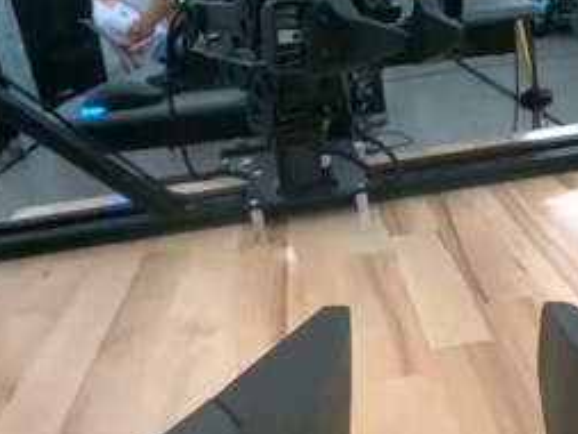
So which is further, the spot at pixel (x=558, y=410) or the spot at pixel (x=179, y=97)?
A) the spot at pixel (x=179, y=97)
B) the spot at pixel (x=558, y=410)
A
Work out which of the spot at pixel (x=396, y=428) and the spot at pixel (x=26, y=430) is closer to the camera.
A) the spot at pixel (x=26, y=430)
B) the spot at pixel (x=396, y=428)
B
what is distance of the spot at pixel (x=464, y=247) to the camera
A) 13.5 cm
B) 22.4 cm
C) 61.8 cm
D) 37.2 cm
C
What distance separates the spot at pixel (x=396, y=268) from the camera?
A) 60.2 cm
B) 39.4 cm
A
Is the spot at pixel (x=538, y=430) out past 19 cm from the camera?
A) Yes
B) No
A
